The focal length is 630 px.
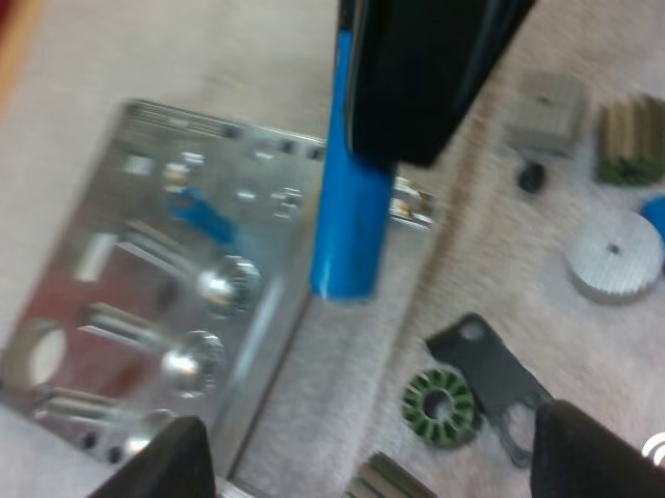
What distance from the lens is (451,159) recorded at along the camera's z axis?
421mm

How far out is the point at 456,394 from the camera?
340 mm

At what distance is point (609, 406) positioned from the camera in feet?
1.125

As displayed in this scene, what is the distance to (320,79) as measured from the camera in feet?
1.571

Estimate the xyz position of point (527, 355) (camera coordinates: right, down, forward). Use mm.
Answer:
(104, 55, 365)

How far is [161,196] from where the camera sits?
0.427 metres

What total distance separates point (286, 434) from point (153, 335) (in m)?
0.103

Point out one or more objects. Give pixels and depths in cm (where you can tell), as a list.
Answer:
- cylinder (352, 213)
- fixture (157, 312): 39.9 cm

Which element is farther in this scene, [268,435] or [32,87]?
[32,87]

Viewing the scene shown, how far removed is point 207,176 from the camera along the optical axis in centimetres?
41.8

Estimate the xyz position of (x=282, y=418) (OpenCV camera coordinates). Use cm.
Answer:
(-4.1, 10.1, 40.4)

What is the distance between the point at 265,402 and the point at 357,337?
2.90 inches

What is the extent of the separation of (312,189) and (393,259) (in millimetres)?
73

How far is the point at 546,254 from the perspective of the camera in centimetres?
38.0

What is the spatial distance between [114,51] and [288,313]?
0.326 m

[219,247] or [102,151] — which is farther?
[102,151]

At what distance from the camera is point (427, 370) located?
13.63 inches

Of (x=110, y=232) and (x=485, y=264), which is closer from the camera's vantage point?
(x=485, y=264)
